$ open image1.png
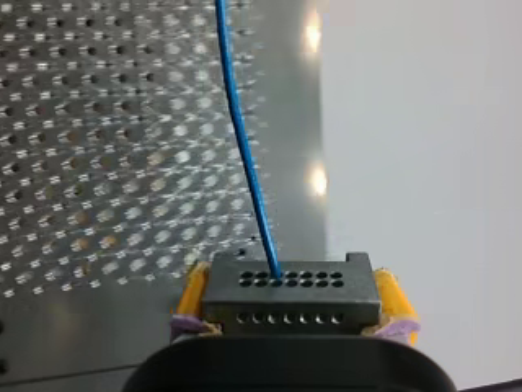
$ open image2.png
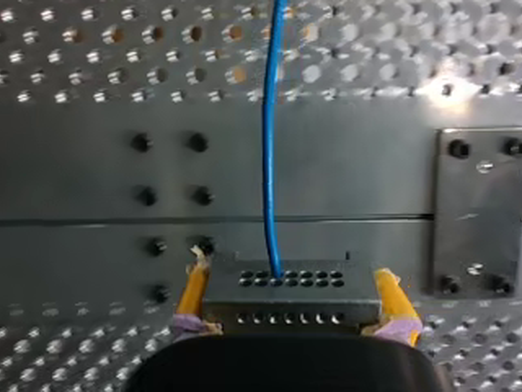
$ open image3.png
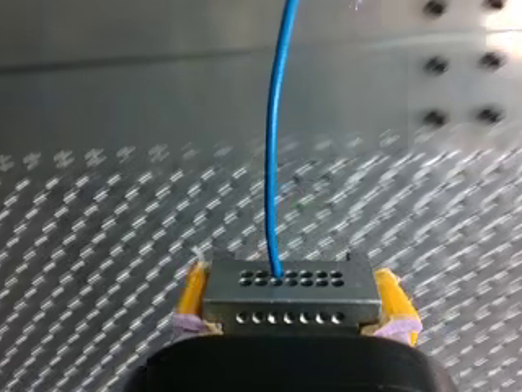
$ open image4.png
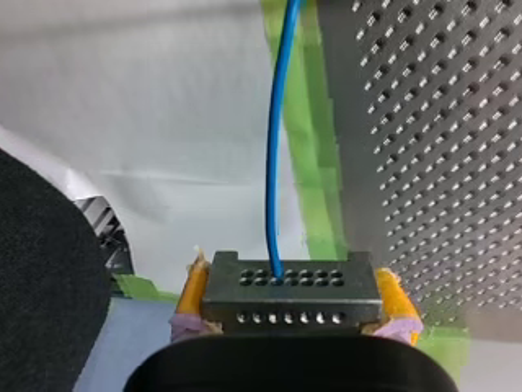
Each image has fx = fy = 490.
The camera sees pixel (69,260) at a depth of 601 millimetres.
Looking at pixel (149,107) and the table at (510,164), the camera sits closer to the table at (510,164).
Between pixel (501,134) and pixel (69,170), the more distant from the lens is pixel (69,170).
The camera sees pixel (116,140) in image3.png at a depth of 304 millimetres.
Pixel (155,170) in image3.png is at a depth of 309 millimetres.
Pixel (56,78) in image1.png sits 364 millimetres from the camera.
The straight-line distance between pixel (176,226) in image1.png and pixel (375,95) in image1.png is 197 millimetres.
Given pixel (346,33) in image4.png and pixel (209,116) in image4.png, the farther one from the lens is pixel (209,116) in image4.png.
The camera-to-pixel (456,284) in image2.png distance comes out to 280 millimetres.
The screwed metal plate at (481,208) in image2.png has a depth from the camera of 268 millimetres.
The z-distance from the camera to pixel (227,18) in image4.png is 369 millimetres.
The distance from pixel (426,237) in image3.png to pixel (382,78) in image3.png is 104 millimetres.
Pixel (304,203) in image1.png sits 399 millimetres from the camera.
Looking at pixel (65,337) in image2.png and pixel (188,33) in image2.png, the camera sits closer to pixel (188,33) in image2.png.
